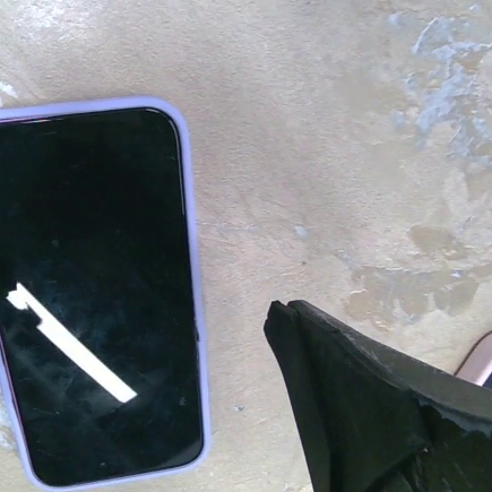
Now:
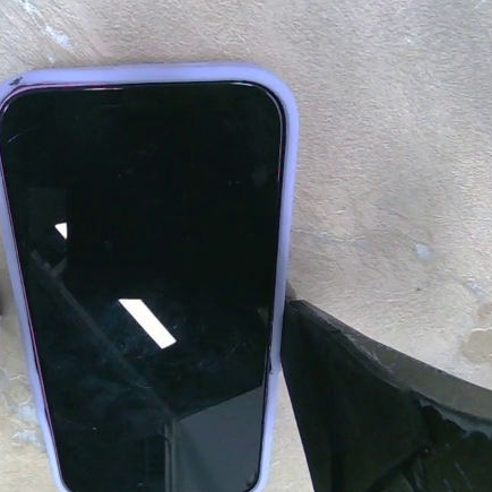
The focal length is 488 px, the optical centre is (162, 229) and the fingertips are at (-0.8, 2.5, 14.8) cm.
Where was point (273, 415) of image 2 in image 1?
[207, 387]
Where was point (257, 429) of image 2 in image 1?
[194, 400]
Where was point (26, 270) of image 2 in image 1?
out of view
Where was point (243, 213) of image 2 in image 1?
[158, 210]
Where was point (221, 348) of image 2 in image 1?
[155, 324]
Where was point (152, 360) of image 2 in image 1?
[100, 341]
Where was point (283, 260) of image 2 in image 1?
[194, 248]
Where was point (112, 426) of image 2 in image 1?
[72, 409]
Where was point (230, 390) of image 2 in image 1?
[168, 362]
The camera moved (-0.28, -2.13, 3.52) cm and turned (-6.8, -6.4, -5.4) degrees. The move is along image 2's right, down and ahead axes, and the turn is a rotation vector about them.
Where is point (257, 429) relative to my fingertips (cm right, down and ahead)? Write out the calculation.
Match in image 1: (194, 400)
Lens distortion: small
With the camera's turn undone = (194, 400) rotated by (6.8, 6.4, 5.4) degrees = (234, 344)
Parallax in y = 344 − 429 = -85 px
Pixels from centre = 344 − 229 = 115 px
Depth = (focal length × move down − pixels from centre × move ahead) ÷ parallax = (488 × (-2.13) − 115 × 3.52) ÷ (-85) = (-1039.44 − 404.8) ÷ (-85) = -1444.24 ÷ (-85) = 17.0 cm
Right of the camera = (x − centre x) × depth ÷ focal length = (257 − 162) × 17.0 ÷ 488 = 3.3 cm
Down from the camera = (y − centre y) × depth ÷ focal length = (429 − 229) × 17.0 ÷ 488 = 7.0 cm
From the fingertips = (right, down, depth) − fingertips = (3.3, 7.0, 17.0) − (-0.8, 2.5, 14.8) = (4.1, 4.5, 2.2) cm
Between the fingers? no
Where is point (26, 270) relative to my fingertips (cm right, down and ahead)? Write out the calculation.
Match in image 1: out of view, so can't triangulate
Depth ≈ 13.5 cm
Right of the camera = (x − centre x) × depth ÷ focal length = (26 − 162) × 13.5 ÷ 488 = -3.8 cm
Down from the camera = (y − centre y) × depth ÷ focal length = (270 − 229) × 13.5 ÷ 488 = 1.1 cm
From the fingertips = (right, down, depth) − fingertips = (-3.8, 1.1, 13.5) − (-0.8, 2.5, 14.8) = (-3.0, -1.4, -1.3) cm
Between the fingers? no
